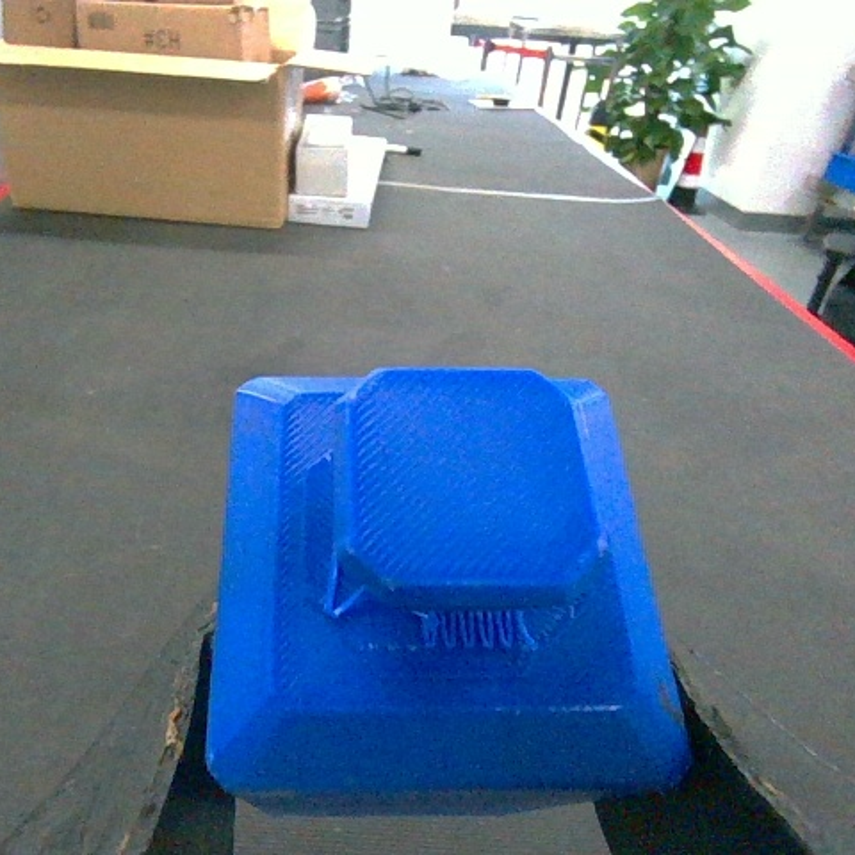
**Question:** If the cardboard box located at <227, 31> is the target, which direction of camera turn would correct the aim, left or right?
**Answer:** left

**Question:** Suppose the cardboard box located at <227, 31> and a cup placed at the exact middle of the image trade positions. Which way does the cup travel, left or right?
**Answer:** left

